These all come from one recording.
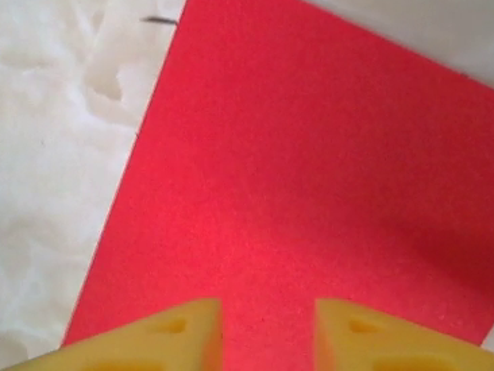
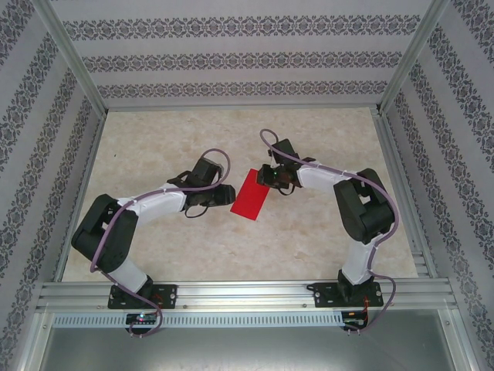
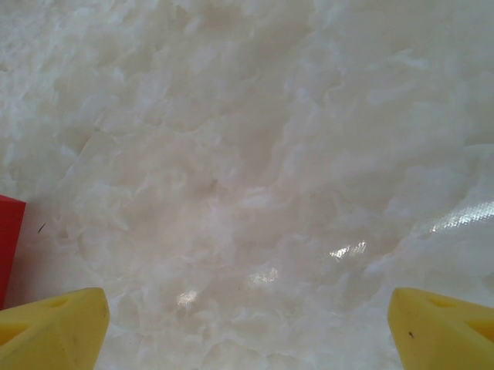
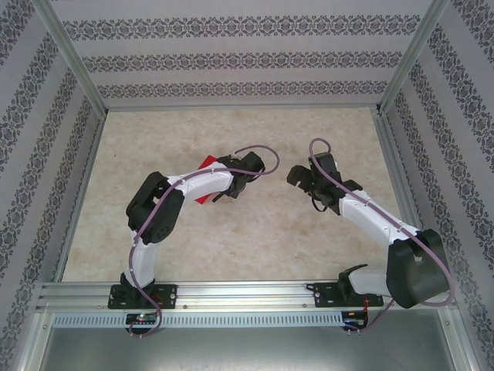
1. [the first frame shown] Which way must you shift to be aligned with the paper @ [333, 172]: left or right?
right
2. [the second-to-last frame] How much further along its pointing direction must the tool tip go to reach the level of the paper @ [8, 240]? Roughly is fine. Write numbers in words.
sixteen centimetres
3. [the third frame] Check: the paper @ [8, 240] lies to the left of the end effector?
yep
